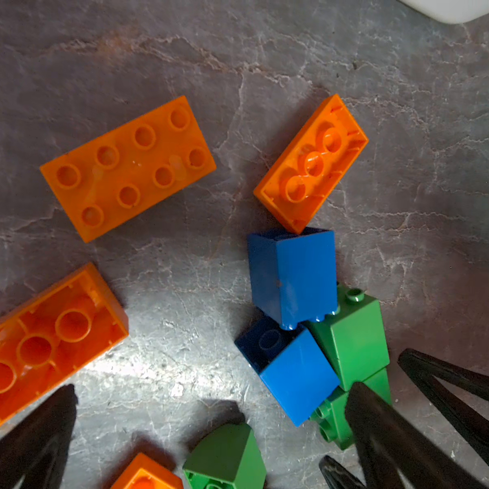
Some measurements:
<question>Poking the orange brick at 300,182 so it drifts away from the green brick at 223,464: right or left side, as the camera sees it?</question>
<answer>left</answer>
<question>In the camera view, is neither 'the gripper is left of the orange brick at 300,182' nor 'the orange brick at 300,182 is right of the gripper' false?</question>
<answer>yes</answer>
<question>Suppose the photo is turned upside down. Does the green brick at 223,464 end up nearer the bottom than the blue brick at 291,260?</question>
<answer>no</answer>
